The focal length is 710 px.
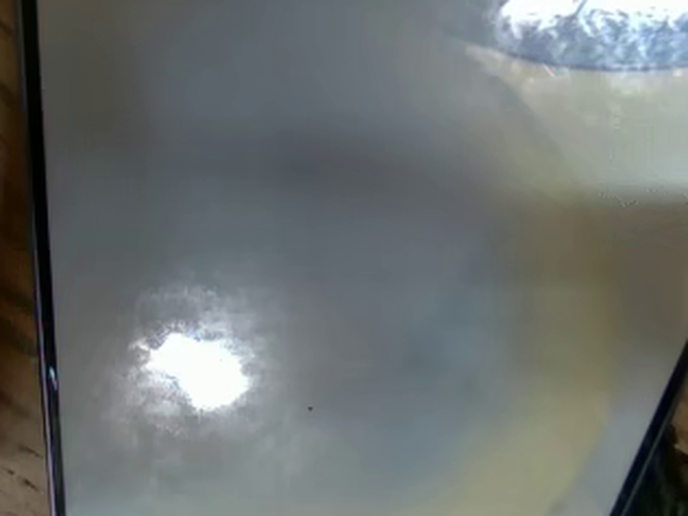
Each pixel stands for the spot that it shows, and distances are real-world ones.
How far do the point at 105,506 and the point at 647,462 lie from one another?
0.076 m

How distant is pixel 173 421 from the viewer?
95 mm

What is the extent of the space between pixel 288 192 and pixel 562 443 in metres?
0.052

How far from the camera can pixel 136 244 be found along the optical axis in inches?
3.26

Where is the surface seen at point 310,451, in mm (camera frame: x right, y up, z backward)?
(-5, -26, -97)

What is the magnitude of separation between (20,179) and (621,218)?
0.229 ft

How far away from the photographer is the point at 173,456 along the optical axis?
0.322 feet

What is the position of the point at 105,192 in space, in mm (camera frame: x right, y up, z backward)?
(-28, 8, -80)

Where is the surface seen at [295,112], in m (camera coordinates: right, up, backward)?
(-0.005, 0.016, -0.075)

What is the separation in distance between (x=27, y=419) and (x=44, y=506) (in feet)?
0.059

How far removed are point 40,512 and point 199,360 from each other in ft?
0.137

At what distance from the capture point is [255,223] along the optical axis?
0.081 m

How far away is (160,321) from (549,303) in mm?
48

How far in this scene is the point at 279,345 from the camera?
8.9 cm

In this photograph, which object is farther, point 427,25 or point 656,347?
point 656,347

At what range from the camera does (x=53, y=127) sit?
7.6 centimetres

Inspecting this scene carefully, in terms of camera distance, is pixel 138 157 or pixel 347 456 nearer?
pixel 138 157

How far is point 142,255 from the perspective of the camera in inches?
3.28

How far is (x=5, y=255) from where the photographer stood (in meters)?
0.085

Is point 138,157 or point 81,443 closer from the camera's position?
point 138,157

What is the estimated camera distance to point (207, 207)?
0.080 m
